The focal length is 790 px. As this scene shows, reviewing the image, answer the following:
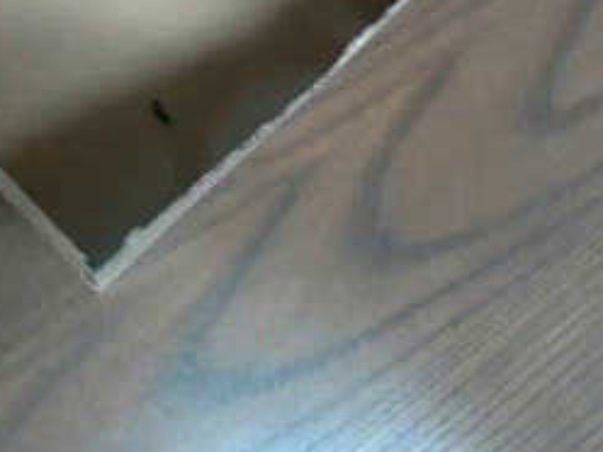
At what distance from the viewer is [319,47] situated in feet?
1.15

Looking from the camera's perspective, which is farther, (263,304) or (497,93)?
(497,93)

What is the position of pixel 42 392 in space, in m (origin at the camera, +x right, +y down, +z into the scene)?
(-0.105, 0.067, 0.307)

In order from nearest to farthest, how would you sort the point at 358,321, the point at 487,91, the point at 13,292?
the point at 13,292 → the point at 358,321 → the point at 487,91

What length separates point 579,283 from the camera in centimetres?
36.0

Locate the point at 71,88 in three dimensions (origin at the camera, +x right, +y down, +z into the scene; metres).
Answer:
(-0.097, -0.058, 0.325)

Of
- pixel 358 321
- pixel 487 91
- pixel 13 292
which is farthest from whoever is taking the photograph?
pixel 487 91

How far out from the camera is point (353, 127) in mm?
348

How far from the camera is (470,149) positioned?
35.7cm

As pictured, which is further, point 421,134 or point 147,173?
point 421,134

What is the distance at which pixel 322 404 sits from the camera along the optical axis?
1.082ft

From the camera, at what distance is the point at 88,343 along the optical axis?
313 mm

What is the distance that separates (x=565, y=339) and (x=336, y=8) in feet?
0.57

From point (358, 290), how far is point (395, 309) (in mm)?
18

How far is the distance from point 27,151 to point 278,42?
0.12 m

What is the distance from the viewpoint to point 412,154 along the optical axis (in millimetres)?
352

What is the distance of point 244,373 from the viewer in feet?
1.06

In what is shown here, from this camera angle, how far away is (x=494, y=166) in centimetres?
35.9

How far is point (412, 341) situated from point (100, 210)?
5.60 inches

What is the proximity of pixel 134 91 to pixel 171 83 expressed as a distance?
16 millimetres

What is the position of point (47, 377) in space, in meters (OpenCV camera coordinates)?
(-0.103, 0.062, 0.308)

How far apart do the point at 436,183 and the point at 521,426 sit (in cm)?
11.0

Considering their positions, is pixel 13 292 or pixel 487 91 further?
pixel 487 91
